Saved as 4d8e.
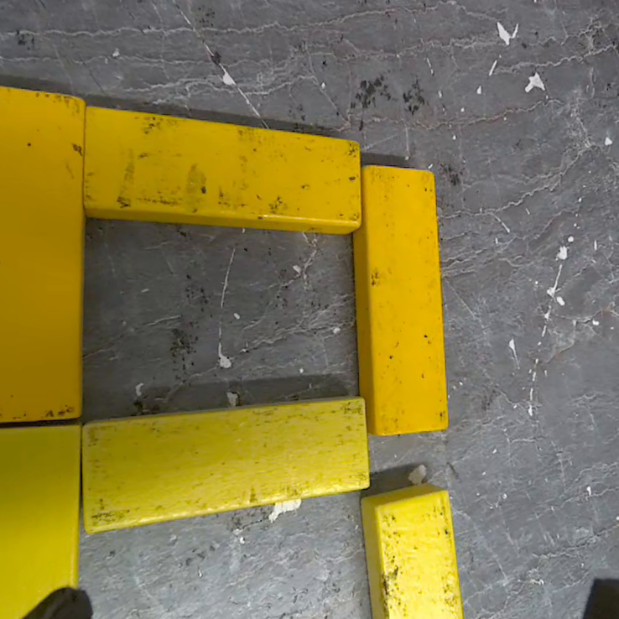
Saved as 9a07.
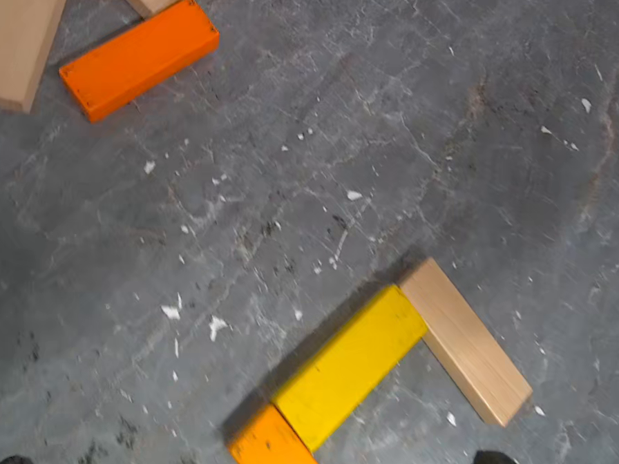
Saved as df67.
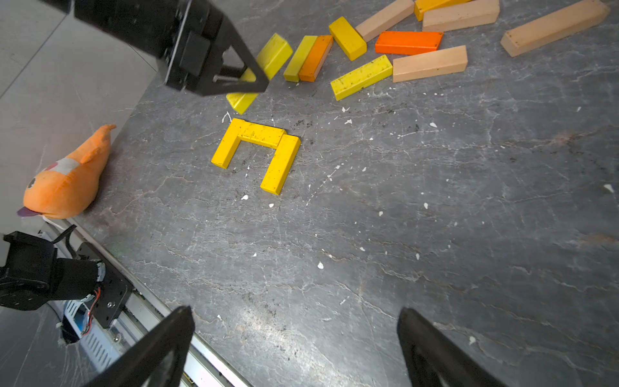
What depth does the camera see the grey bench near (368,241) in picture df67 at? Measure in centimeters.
26.4 centimetres.
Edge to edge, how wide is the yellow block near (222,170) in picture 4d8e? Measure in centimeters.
3.2 centimetres.
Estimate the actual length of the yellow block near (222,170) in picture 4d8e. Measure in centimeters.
8.9 centimetres.
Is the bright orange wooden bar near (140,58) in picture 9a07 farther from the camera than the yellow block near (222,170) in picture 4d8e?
Yes.
